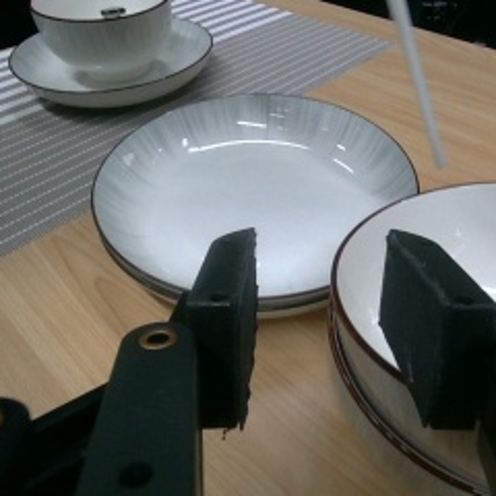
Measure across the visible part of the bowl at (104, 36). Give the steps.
Actual size ≈ 9.7 cm
Edge pixels: (44, 40), (166, 40)
Size in the image = 166 − 44 = 122 px
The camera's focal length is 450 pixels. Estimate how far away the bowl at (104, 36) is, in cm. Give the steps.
Depth = focal length × actual size ÷ size in the image = 450 × 9.7 ÷ 122 = 35.8 cm
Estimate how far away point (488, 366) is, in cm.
7.3
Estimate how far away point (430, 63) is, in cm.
46.0
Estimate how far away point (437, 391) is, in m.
0.08
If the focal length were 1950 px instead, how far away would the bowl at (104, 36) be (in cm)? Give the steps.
Depth = focal length × actual size ÷ size in the image = 1950 × 9.7 ÷ 122 = 155.0 cm
